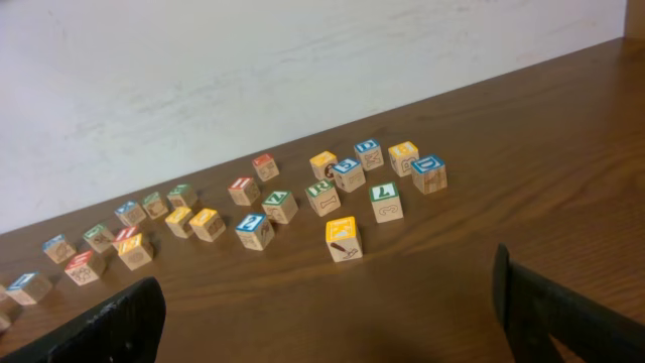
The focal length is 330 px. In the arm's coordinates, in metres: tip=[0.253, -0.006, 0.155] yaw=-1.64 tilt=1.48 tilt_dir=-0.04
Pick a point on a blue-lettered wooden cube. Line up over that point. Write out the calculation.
Blue-lettered wooden cube: at (428, 166)
Where the gripper would land: below the image
Error right in the image ≈ 0.091 m
Error up in the image ≈ 0.266 m
Image right, in the arm's axes = (cos(yaw), sin(yaw)) = (cos(-1.64), sin(-1.64)) = (-0.069, -0.998)
Image up, in the arm's axes = (-sin(yaw), cos(yaw)) = (0.998, -0.069)
Move = error right * image right + error up * image up = 0.091 * (-0.069, -0.998) + 0.266 * (0.998, -0.069) = (0.259, -0.109) m
Target = tip + move = (0.253, -0.006) + (0.259, -0.109) = (0.512, -0.115) m
Distance to move = sqrt(0.259^2 + (-0.109)^2) = 0.281 m
Lined up to begin with (within 0.02 m)? 0.281 >= 0.02, so no
